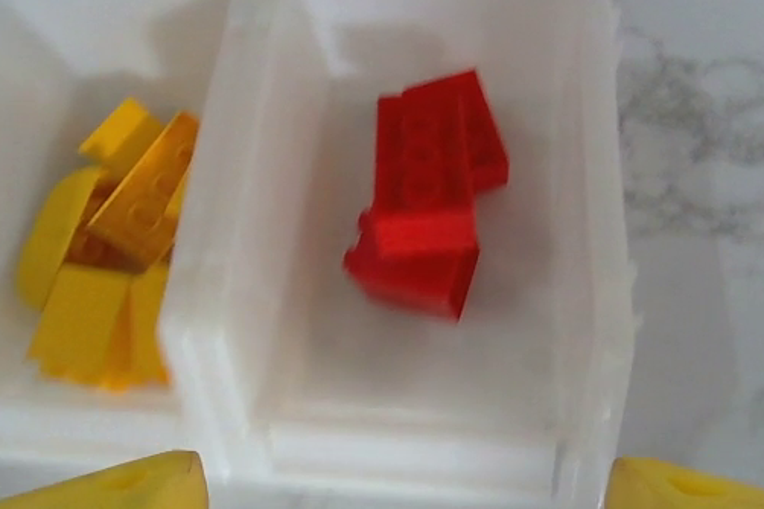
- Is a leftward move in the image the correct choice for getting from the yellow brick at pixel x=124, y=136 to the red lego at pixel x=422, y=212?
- No.
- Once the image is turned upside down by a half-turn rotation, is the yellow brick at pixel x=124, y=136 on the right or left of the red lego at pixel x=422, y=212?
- Right.
